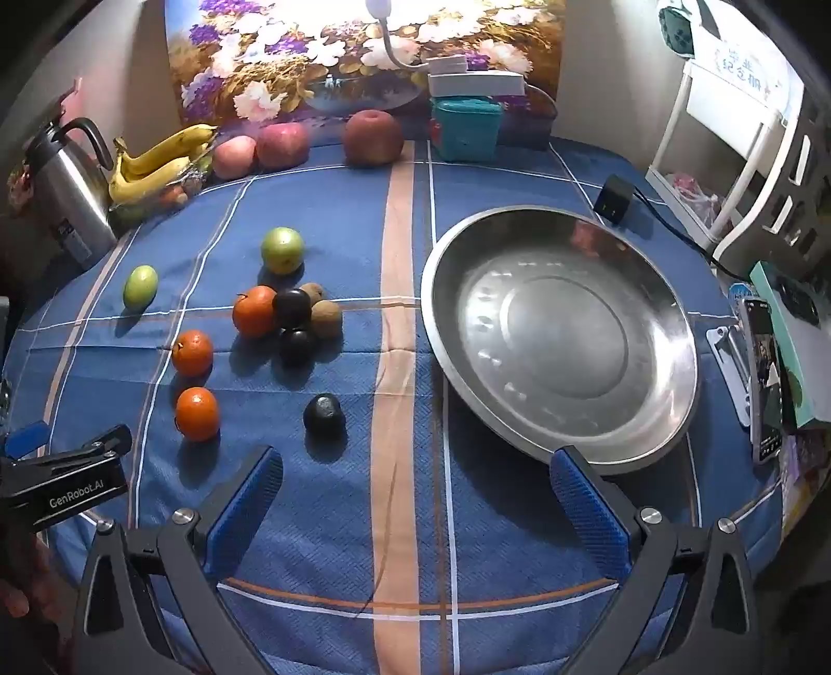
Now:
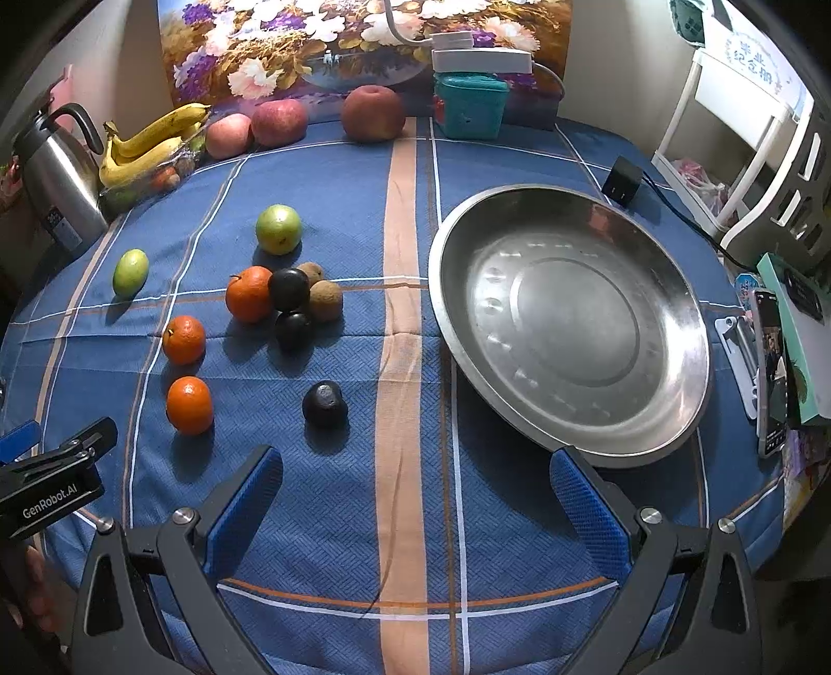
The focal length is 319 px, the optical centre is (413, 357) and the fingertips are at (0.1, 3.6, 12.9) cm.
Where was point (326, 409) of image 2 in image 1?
[325, 419]
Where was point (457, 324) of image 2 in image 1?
[448, 342]
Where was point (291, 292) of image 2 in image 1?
[293, 310]
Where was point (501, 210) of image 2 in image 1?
[492, 231]
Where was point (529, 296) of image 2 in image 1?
[519, 313]
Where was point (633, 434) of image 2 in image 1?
[622, 442]
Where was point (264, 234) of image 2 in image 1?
[268, 255]
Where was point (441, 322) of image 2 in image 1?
[433, 340]
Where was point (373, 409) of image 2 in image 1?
[369, 421]
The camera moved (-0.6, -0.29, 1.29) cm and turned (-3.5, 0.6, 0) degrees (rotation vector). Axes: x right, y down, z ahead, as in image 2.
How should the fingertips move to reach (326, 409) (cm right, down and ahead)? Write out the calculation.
Same point in image 1: (325, 419)
Lens distortion: too large to triangulate
Depth: about 16.9 cm
Right of the camera: about -4.8 cm
Down from the camera: about 2.9 cm
Offset = (right, down, depth) - fingertips = (-4.8, 2.9, 16.9) - (0.1, 3.6, 12.9) = (-4.9, -0.7, 4.0) cm
Between the fingers? no
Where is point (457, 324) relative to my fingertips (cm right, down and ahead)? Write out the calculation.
Same point in image 1: (448, 342)
Lens distortion: small
Corrected for the turn = (448, 342) rotated by (3.5, -0.6, 0) degrees = (445, 322)
Parallax in x = 445 - 457 = -12 px
Pixels from centre = 445 - 413 = 32 px
Depth = (focal length * move right - pixels from centre * move ahead) / parallax = (319 * (-0.6) - 32 * 1.29) / (-12) = (-191.4 - 41.28) / (-12) = -232.68 / (-12) = 19.4 cm
Right of the camera = (x - centre x) * depth / focal length = (457 - 413) * 19.4 / 319 = 2.7 cm
Down from the camera = (y - centre y) * depth / focal length = (324 - 357) * 19.4 / 319 = -2.0 cm
Offset = (right, down, depth) - fingertips = (2.7, -2.0, 19.4) - (0.1, 3.6, 12.9) = (2.6, -5.6, 6.5) cm
Between the fingers? no
